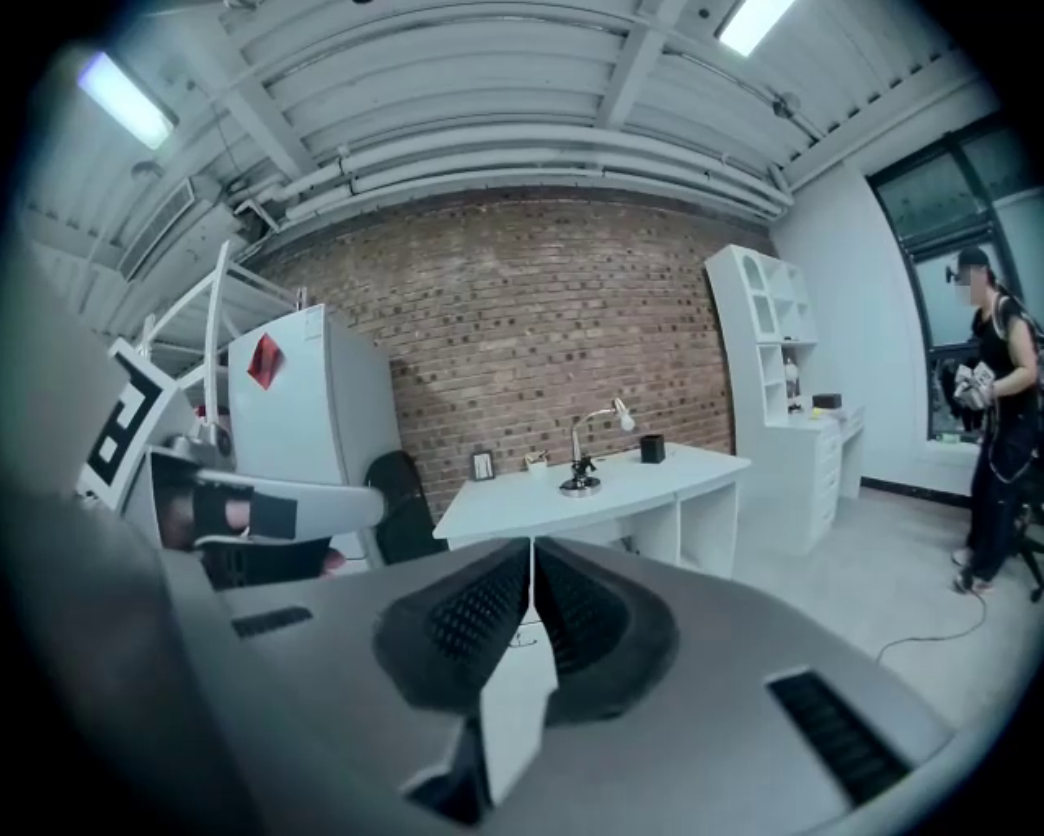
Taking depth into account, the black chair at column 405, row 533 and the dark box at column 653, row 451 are 112.6 cm apart.
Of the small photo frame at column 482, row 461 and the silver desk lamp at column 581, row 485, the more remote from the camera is the small photo frame.
